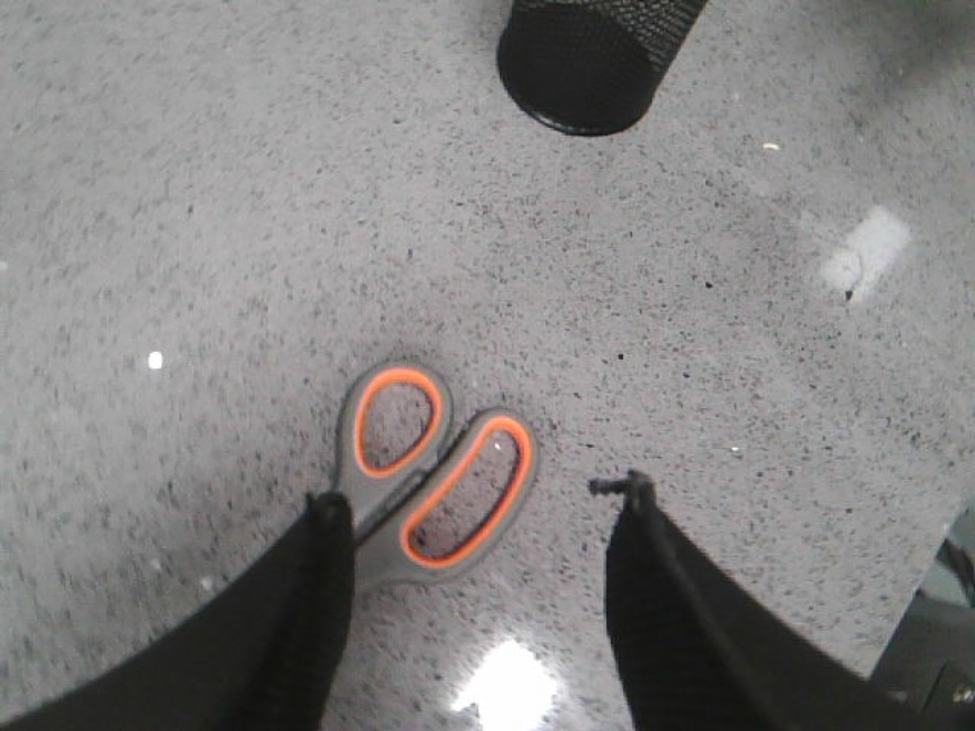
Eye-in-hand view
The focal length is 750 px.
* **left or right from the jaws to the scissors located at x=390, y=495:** left
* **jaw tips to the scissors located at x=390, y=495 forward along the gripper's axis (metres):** 0.138
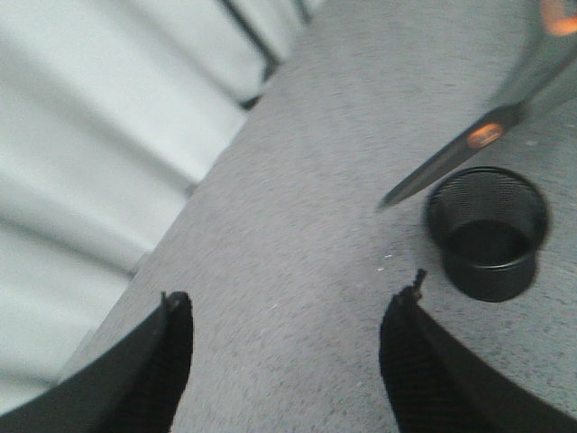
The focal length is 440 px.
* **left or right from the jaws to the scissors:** right
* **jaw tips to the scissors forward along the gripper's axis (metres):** 0.112
